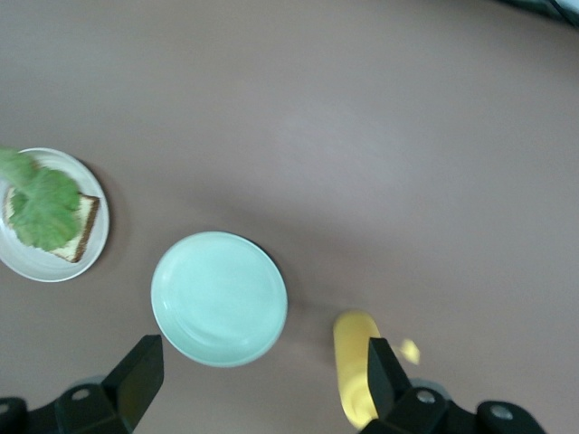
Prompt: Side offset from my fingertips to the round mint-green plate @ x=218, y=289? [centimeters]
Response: 9.4 cm to the left

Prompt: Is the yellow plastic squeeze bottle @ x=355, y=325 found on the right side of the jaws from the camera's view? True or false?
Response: true

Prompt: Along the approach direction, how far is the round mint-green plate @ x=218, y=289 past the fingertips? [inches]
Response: approximately 13.6 in

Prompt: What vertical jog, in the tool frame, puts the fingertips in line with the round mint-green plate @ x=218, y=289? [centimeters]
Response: 8.6 cm down

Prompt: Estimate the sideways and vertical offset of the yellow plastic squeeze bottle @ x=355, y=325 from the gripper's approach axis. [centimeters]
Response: 9.9 cm to the right, then 11.9 cm down

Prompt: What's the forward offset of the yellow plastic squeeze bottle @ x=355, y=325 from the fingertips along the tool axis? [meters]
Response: approximately 0.293 m

